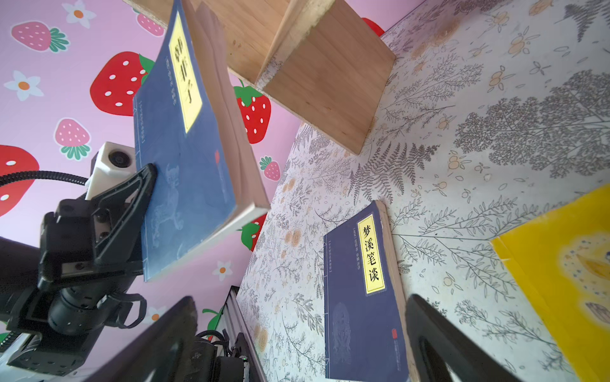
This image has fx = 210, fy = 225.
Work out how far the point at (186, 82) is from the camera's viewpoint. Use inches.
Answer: Around 6.2 in.
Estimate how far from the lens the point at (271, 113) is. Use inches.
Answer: Around 30.8 in.
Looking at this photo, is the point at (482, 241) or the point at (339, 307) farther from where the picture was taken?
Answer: The point at (339, 307).
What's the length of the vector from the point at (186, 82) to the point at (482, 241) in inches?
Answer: Around 10.9 in.
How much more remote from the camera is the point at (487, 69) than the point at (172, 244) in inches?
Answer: Around 4.0 in.
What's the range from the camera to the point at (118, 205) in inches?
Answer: Around 8.0 in.
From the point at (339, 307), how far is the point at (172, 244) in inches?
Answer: Around 9.2 in.
